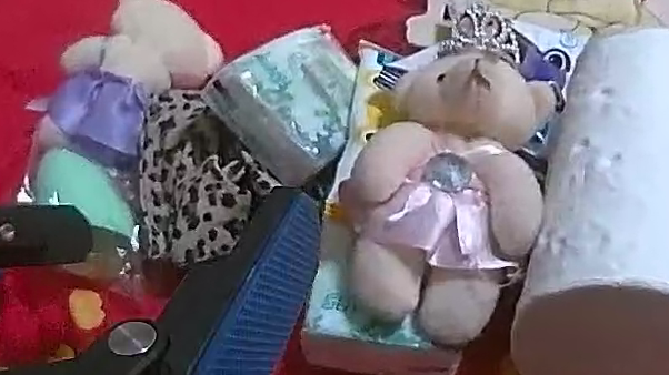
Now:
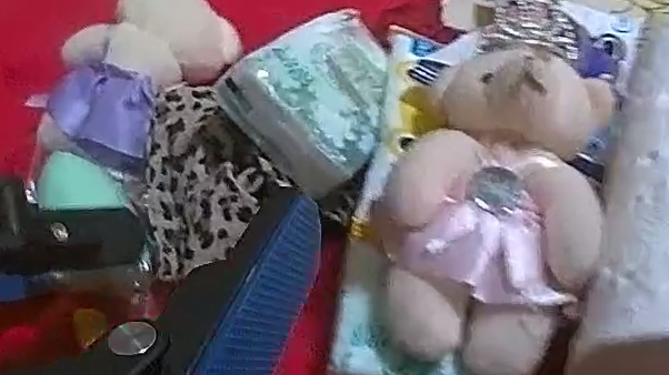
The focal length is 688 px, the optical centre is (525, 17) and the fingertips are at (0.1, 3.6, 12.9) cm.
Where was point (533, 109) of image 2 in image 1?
[482, 104]
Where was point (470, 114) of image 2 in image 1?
[427, 110]
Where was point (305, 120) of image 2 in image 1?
[283, 116]
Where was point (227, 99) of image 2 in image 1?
[214, 99]
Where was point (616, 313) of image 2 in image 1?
[550, 273]
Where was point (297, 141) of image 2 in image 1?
[276, 135]
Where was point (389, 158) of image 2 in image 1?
[356, 149]
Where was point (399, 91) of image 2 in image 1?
[366, 96]
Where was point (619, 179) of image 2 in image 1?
[557, 165]
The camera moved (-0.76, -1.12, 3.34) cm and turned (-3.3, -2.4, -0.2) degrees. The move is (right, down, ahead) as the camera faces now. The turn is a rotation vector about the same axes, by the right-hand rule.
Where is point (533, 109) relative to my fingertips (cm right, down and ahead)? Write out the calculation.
In image 1: (482, 104)
Lens distortion: small
With the camera's turn undone = (482, 104) rotated by (3.3, 2.4, 0.2) degrees = (511, 64)
Parallax in y = 64 - 109 = -45 px
Pixels from centre = 64 - 17 = 47 px
Depth = (focal length * move down - pixels from centre * move ahead) / parallax = (688 * (-1.12) - 47 * 3.34) / (-45) = (-770.56 - 156.98) / (-45) = -927.54 / (-45) = 20.6 cm
Right of the camera = (x - centre x) * depth / focal length = (533 - 525) * 20.6 / 688 = 0.2 cm
Down from the camera = (y - centre y) * depth / focal length = (109 - 17) * 20.6 / 688 = 2.8 cm
From the fingertips = (right, down, depth) - fingertips = (0.2, 2.8, 20.6) - (0.1, 3.6, 12.9) = (0.1, -0.8, 7.7) cm
Would closing now pinch that exact spot? no
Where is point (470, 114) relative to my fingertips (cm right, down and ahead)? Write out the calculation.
In image 1: (427, 110)
Lens distortion: small
With the camera's turn undone = (427, 110) rotated by (3.3, 2.4, 0.2) degrees = (457, 69)
Parallax in y = 69 - 114 = -45 px
Pixels from centre = 69 - 17 = 52 px
Depth = (focal length * move down - pixels from centre * move ahead) / parallax = (688 * (-1.12) - 52 * 3.34) / (-45) = (-770.56 - 173.68) / (-45) = -944.24 / (-45) = 21.0 cm
Right of the camera = (x - centre x) * depth / focal length = (470 - 525) * 21.0 / 688 = -1.7 cm
Down from the camera = (y - centre y) * depth / focal length = (114 - 17) * 21.0 / 688 = 3.0 cm
From the fingertips = (right, down, depth) - fingertips = (-1.7, 3.0, 21.0) - (0.1, 3.6, 12.9) = (-1.8, -0.6, 8.1) cm
Would closing now pinch that exact spot? no
